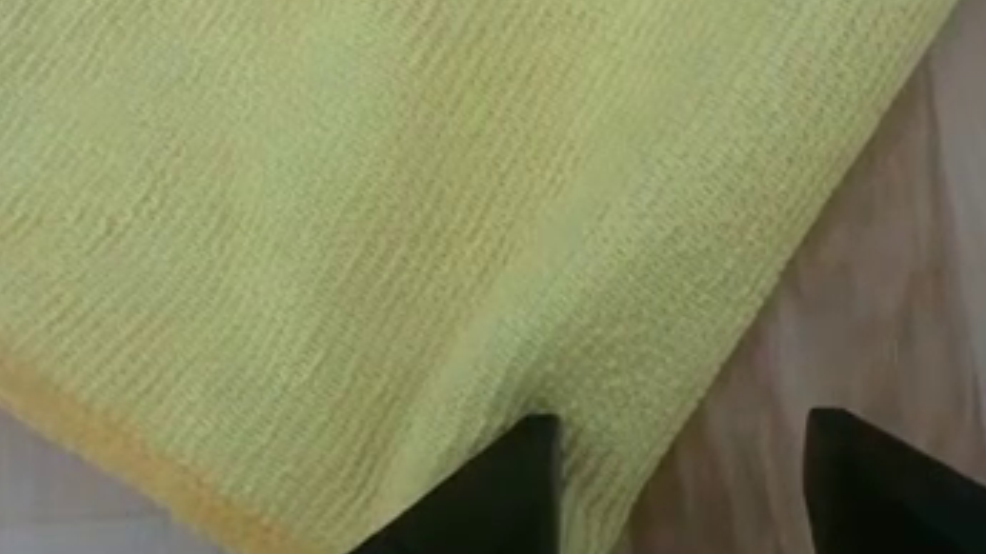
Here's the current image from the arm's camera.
Project the fingertip-to-yellow microfiber towel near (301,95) vector onto the approach axis: how long is it?
A) 2.9 cm
B) 4.7 cm
Answer: A)
how far is the yellow microfiber towel off the gripper centerline, left or right?
A) left by 4.9 cm
B) right by 4.9 cm
Answer: A)
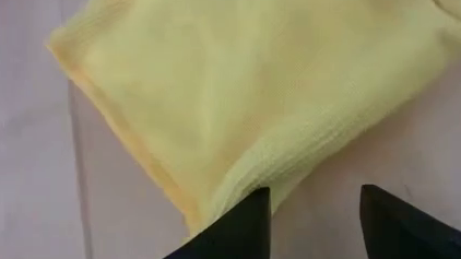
Project the fingertip-to-soft yellow microfiber towel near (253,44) vector onto the approach axis: how long is it?
A) 7.7 cm
B) 4.6 cm
Answer: B)
how far is the soft yellow microfiber towel off the gripper centerline, left or right?
A) right by 2.1 cm
B) left by 2.1 cm
Answer: B)
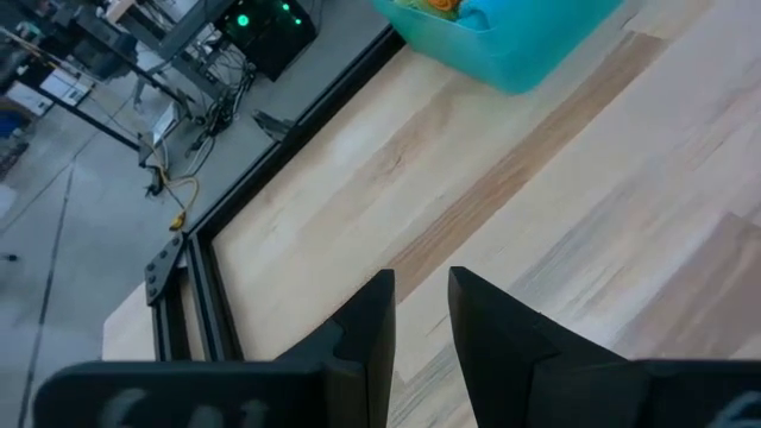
Project the fingertip-to-blue towel near (477,19) vector onto the approach axis: how long is it?
A) 21.6 cm
B) 13.5 cm
C) 55.8 cm
D) 34.7 cm
Answer: A)
how far is the blue towel near (477,19) off the gripper centerline, left or right?
A) left by 5.7 cm
B) right by 5.7 cm
Answer: B)
